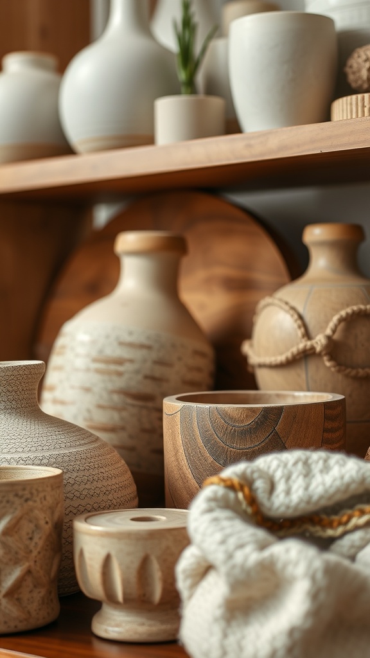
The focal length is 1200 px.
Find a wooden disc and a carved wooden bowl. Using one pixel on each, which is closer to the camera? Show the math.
Wooden disc: at (203, 279), depth ≈ 139.6 cm
Carved wooden bowl: at (241, 432), depth ≈ 99.2 cm
Compare the depths: 99.2 < 139.6
Closer to the camera: carved wooden bowl
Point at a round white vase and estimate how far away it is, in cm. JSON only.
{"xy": [282, 69], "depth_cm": 115.2}
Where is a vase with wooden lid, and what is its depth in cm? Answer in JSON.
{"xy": [130, 357], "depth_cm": 122.3}
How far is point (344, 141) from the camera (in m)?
1.08
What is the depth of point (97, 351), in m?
1.23
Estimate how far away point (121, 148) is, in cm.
130.6
